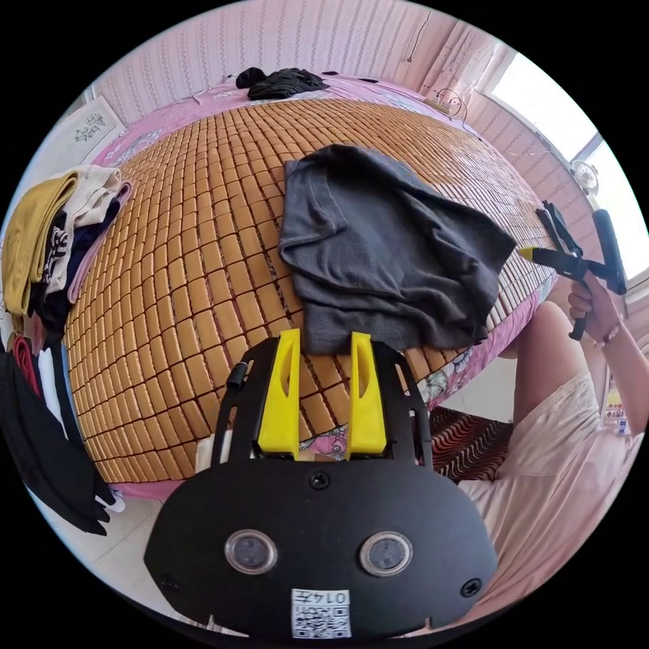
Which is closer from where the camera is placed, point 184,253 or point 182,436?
point 182,436

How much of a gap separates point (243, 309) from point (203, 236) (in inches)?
4.50

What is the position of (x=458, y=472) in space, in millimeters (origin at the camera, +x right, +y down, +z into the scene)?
(232, 252, 232)

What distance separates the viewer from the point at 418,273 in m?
0.199

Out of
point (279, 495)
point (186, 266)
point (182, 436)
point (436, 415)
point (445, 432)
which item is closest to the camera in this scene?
point (279, 495)

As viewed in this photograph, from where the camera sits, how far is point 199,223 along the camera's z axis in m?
0.190

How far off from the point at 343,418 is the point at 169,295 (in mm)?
230

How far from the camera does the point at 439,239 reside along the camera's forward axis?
7.79 inches

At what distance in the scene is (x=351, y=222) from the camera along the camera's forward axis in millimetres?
202

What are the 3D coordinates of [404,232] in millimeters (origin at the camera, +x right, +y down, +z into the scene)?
(101, -128, 220)

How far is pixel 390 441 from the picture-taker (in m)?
0.061

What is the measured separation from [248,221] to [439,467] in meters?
0.505

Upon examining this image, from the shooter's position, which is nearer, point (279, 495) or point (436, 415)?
point (279, 495)

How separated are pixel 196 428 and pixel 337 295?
0.196 meters

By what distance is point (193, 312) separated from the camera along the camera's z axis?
169mm

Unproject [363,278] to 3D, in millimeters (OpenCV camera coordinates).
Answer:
(35, -51, 185)

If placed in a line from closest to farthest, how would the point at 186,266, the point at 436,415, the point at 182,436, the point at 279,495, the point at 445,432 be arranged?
the point at 279,495
the point at 182,436
the point at 186,266
the point at 445,432
the point at 436,415

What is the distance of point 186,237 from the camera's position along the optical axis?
183mm

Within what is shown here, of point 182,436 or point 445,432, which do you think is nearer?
point 182,436

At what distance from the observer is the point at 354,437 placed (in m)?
0.063

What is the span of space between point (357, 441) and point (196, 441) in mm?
181

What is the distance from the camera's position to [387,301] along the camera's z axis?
18.9 centimetres

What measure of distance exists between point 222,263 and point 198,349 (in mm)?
97
